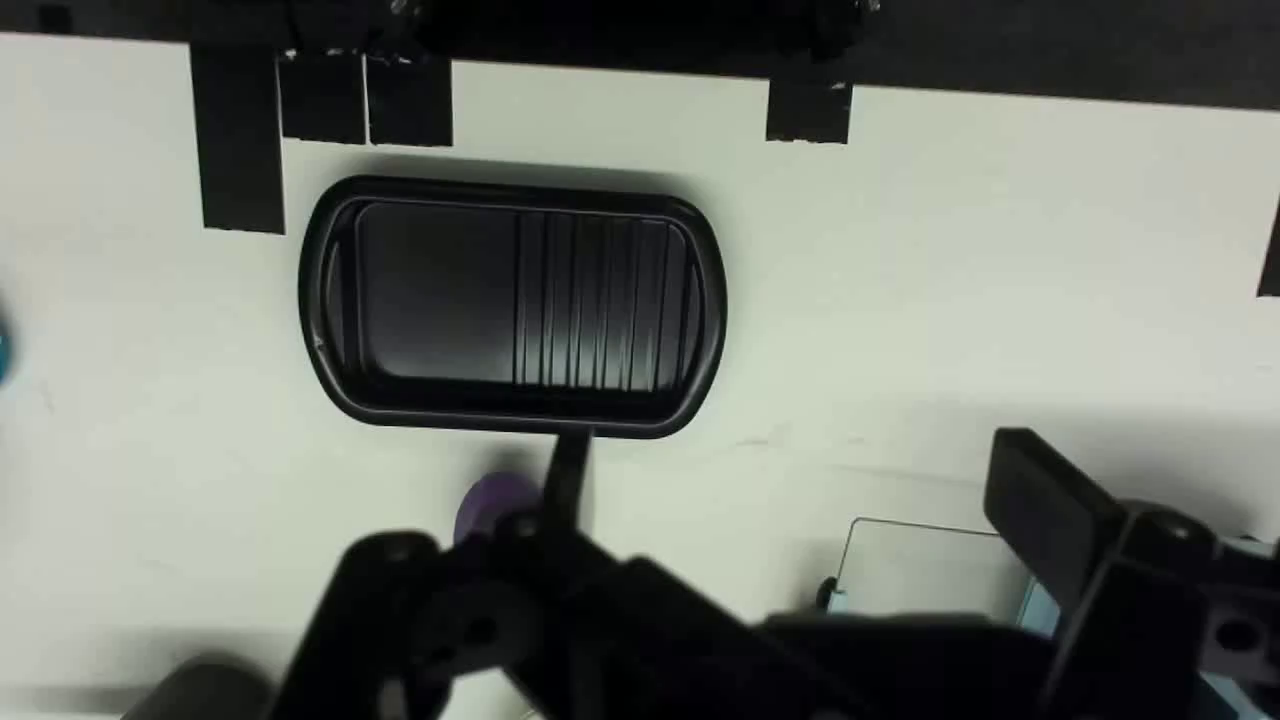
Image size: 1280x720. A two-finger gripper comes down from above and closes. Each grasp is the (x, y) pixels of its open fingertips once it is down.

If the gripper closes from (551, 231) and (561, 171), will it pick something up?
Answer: Yes

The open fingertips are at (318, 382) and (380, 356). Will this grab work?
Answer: Yes

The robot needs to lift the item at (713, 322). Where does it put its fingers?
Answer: [[517, 436], [518, 372]]

